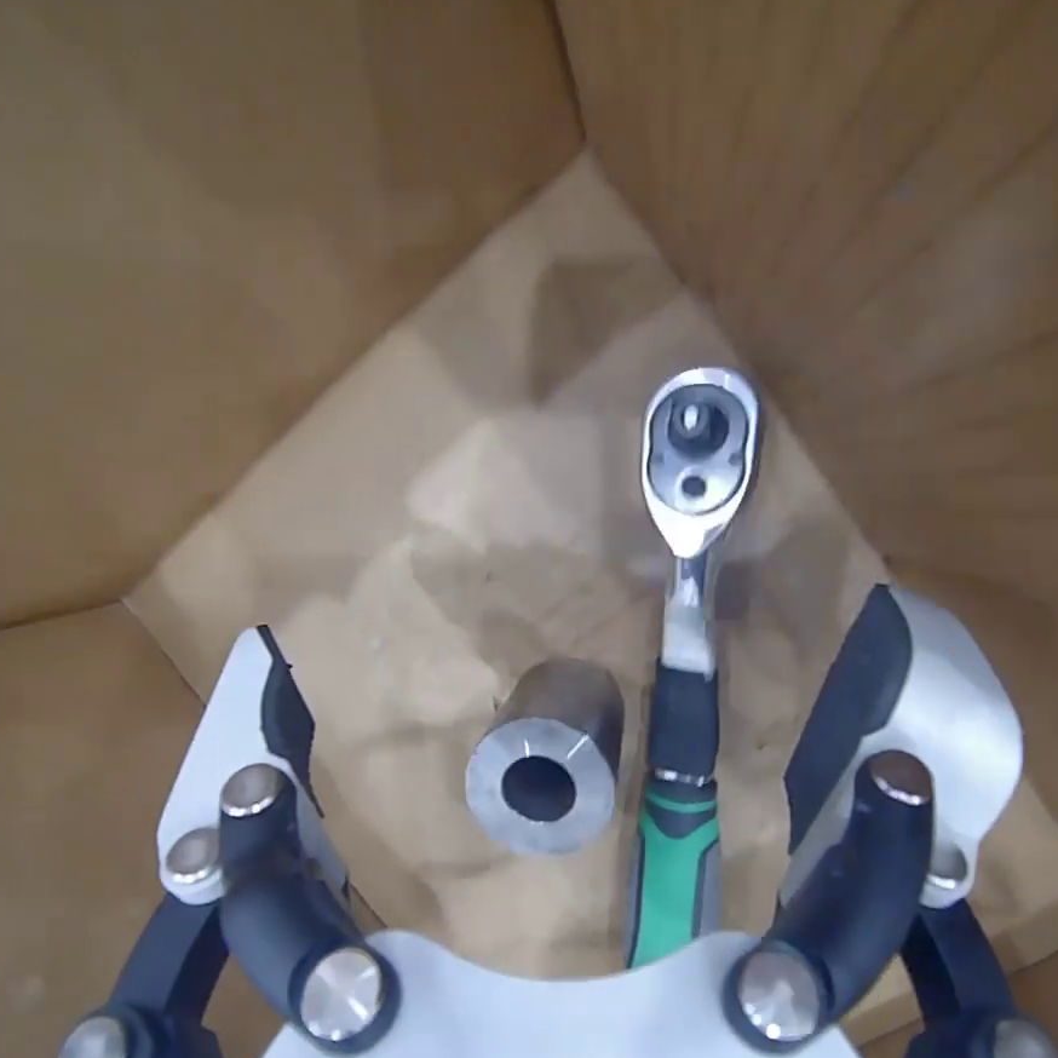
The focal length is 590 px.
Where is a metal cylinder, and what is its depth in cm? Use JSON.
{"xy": [544, 766], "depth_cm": 15.8}
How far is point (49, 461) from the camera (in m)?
0.129
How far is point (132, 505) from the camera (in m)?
0.164
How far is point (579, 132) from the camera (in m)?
0.147
